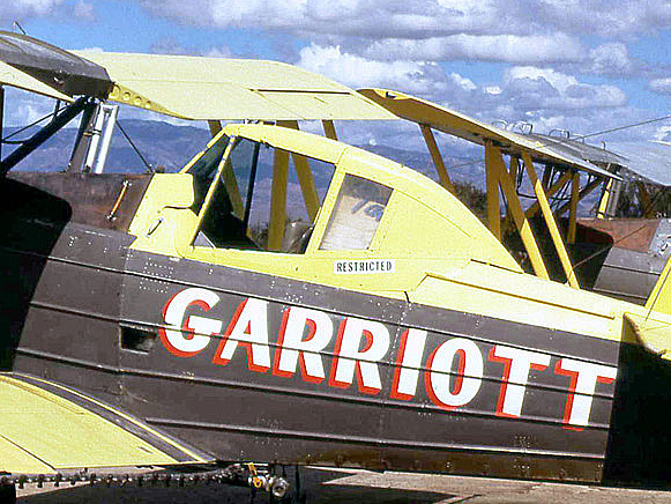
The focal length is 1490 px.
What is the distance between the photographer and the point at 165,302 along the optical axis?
8693 millimetres

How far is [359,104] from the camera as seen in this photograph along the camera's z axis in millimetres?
11740

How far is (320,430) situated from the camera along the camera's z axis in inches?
335

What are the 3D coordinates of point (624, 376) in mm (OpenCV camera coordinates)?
(1508, 654, 8153)

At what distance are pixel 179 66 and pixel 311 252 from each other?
3.52 meters

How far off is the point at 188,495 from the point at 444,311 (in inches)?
195

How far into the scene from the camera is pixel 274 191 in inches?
391

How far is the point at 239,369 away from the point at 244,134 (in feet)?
4.90

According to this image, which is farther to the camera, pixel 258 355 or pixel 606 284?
pixel 606 284

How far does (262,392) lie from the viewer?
8584mm

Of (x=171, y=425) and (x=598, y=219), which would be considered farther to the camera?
(x=598, y=219)

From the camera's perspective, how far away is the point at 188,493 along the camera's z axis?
12853 millimetres

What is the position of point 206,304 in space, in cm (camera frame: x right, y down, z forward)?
(-75, 31, 867)

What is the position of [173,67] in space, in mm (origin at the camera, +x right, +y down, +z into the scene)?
(-1266, -1447, 11654)

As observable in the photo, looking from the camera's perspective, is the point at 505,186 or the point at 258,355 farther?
the point at 505,186

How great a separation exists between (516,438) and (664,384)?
82 centimetres

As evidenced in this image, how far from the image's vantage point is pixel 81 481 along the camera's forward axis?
7.55 meters

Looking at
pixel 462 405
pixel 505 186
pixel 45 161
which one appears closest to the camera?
pixel 462 405

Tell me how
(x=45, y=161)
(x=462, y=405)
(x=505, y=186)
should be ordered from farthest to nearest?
1. (x=505, y=186)
2. (x=45, y=161)
3. (x=462, y=405)

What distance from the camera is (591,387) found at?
8.18 meters

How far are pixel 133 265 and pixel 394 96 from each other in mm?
7444

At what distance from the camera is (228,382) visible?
8.62 meters

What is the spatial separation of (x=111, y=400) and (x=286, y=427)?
3.47ft
